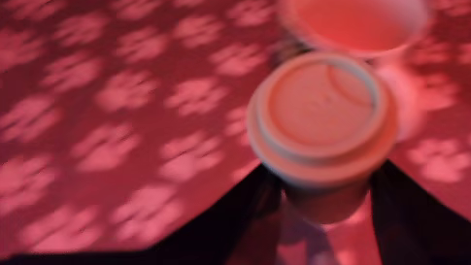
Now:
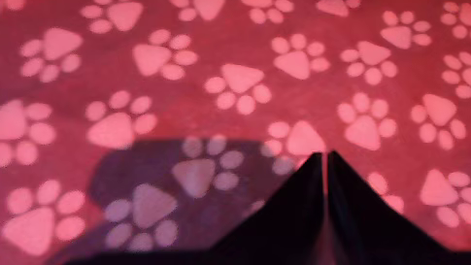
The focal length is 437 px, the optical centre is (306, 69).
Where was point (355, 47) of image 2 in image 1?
[132, 198]
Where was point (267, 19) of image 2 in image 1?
[22, 203]
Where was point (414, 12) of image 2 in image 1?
[199, 132]
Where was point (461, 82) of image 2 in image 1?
hidden
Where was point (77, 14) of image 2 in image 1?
out of view
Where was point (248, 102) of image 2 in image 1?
out of view
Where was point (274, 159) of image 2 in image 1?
out of view
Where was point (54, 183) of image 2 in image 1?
out of view
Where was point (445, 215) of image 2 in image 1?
out of view
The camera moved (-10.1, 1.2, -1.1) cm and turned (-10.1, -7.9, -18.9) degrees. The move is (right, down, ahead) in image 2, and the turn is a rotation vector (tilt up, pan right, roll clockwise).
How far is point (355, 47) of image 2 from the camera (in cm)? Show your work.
Match in image 1: (132, 198)
Lens distortion: small
With the camera's turn undone = (132, 198) rotated by (10.1, 7.9, 18.9) degrees = (183, 66)
Shift in x = 183 - 355 = -172 px
Pixels from centre = 183 - 306 = -123 px
Depth = (focal length * move right - pixels from centre * move ahead) / shift = (437 * (-10.1) - (-123) * (-1.1)) / (-172) = (-4413.7 - 135.3) / (-172) = -4549 / (-172) = 26.4 cm
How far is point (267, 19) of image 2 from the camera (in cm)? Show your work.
Match in image 1: (22, 203)
Lens distortion: small
With the camera's turn undone = (22, 203) rotated by (10.1, 7.9, 18.9) degrees = (92, 37)
Shift in x = 92 - 267 = -175 px
Pixels from centre = 92 - 306 = -214 px
Depth = (focal length * move right - pixels from centre * move ahead) / shift = (437 * (-10.1) - (-214) * (-1.1)) / (-175) = (-4413.7 - 235.4) / (-175) = -4649.1 / (-175) = 26.6 cm
